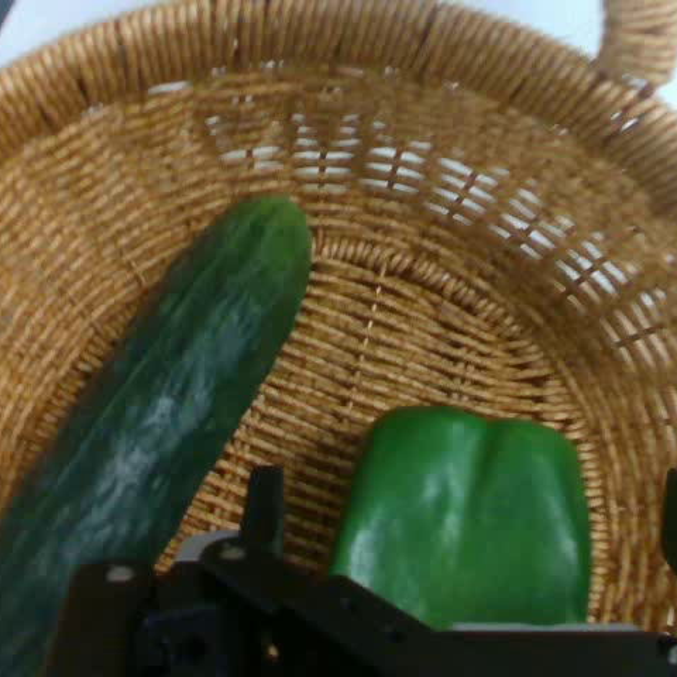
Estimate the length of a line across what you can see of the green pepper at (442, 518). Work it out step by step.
True span ≈ 5.9 cm
Opposite edges: (343, 518), (588, 518)
Span in the image = 588 − 343 = 245 px
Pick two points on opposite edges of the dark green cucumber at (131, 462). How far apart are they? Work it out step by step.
True span ≈ 3.9 cm
Opposite edges: (68, 419), (190, 503)
Span in the image = √((190 − 68)² + (503 − 419)²) = 148 px
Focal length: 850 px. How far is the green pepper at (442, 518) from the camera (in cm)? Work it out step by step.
Distance from the camera = focal length × true span / span in the image = 850 × 5.9 / 245 = 20.5 cm
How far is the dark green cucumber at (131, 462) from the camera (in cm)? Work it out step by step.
Distance from the camera = focal length × true span / span in the image = 850 × 3.9 / 148 = 22.4 cm
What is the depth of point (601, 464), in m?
0.255
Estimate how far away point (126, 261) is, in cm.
27.1
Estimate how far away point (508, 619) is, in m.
0.194
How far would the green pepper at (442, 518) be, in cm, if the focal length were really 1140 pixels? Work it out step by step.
Distance from the camera = focal length × true span / span in the image = 1140 × 5.9 / 245 = 27.5 cm
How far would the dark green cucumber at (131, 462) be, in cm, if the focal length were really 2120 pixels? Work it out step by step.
Distance from the camera = focal length × true span / span in the image = 2120 × 3.9 / 148 = 55.9 cm
